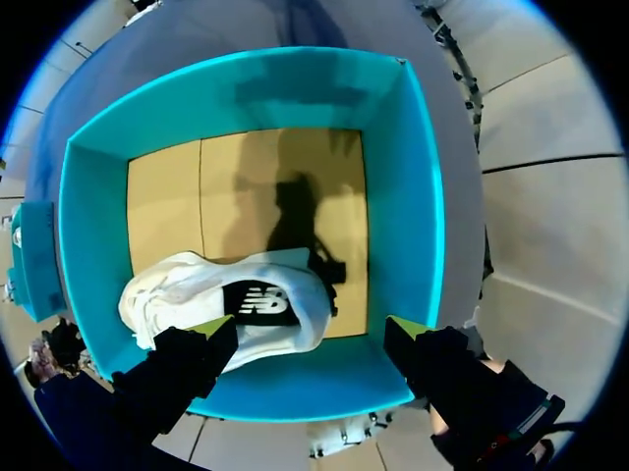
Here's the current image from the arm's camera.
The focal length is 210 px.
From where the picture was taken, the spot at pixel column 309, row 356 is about 8.8 in away.
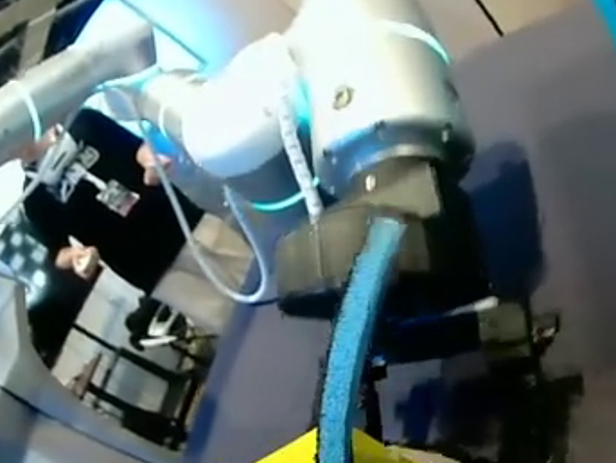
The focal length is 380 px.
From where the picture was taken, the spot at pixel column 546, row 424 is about 6.4 in away.
